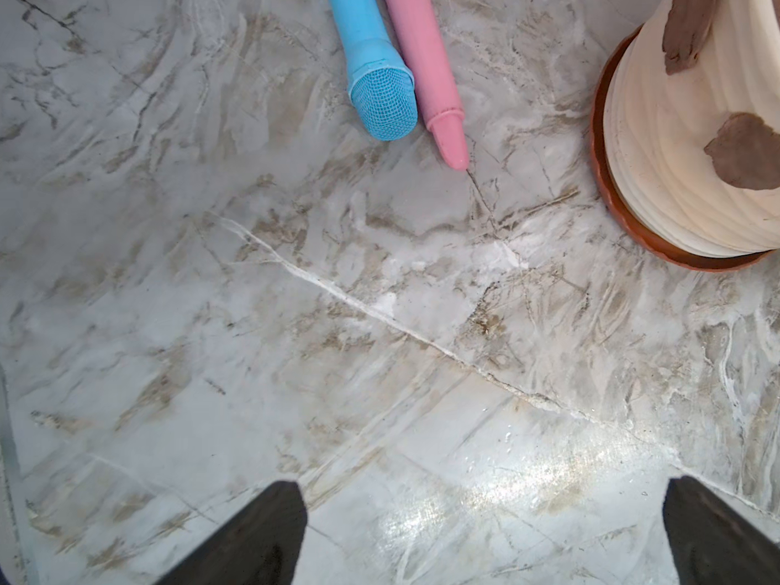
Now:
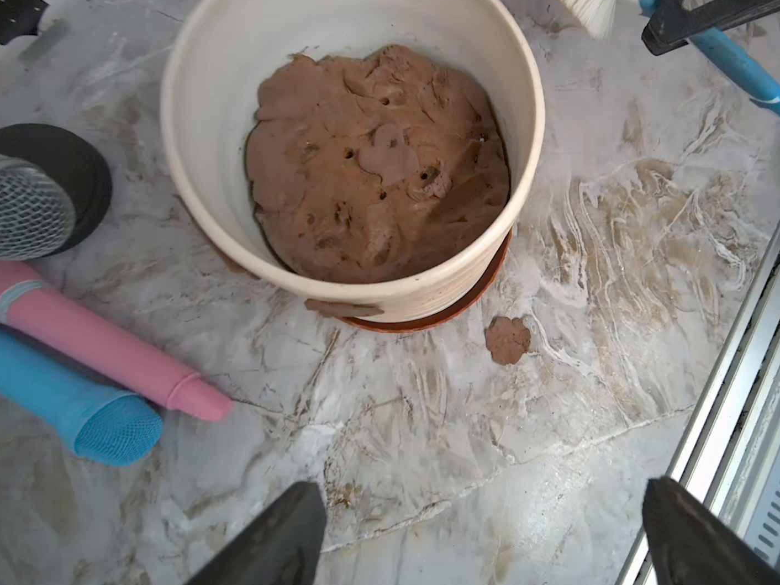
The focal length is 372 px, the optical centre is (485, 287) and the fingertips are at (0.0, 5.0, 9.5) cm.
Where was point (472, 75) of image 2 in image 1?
out of view
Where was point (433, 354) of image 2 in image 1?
[633, 283]
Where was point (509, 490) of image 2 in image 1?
[610, 448]
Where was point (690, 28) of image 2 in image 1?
out of view
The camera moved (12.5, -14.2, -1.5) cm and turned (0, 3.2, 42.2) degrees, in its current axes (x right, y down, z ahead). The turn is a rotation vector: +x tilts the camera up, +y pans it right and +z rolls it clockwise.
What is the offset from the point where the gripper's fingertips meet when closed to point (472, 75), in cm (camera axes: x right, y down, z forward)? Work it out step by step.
Same point in image 1: out of view, so can't triangulate
Depth by eye: about 27.3 cm
Right of the camera: about -1.0 cm
Down from the camera: about -14.6 cm
Offset = (right, down, depth) - fingertips = (-1.0, -14.6, 27.3) - (0.0, 5.0, 9.5) = (-1.0, -19.6, 17.8) cm
Between the fingers? no
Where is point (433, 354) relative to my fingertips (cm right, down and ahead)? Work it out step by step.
Same point in image 1: (633, 283)
Lens distortion: small
Corrected for the turn = (633, 283) rotated by (0, -3.2, -42.2) degrees = (571, 194)
Shift in y = 194 - 354 = -160 px
Pixels from centre = 194 - 287 = -93 px
Depth = (focal length * move down - pixels from centre * move ahead) / shift = (372 * (-14.2) - (-93) * (-1.5)) / (-160) = (-5282.4 - 139.5) / (-160) = -5421.9 / (-160) = 33.9 cm
Right of the camera: about -4.7 cm
Down from the camera: about 5.7 cm
Offset = (right, down, depth) - fingertips = (-4.7, 5.7, 33.9) - (0.0, 5.0, 9.5) = (-4.7, 0.7, 24.4) cm
Between the fingers? no
